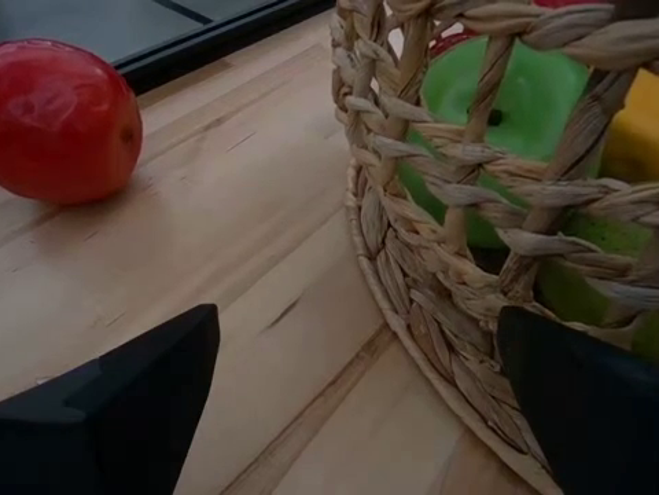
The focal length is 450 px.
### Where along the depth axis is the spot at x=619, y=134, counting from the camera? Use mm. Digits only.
183

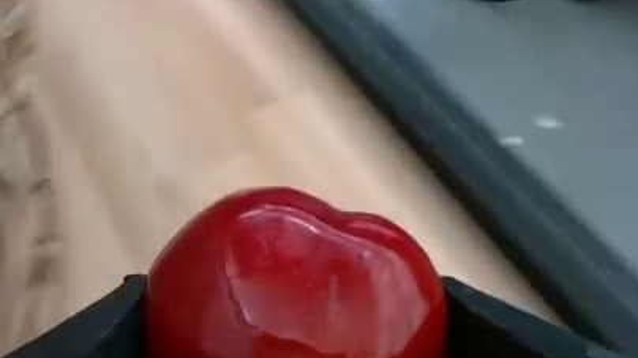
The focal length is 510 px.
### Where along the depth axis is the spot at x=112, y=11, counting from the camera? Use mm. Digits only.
255

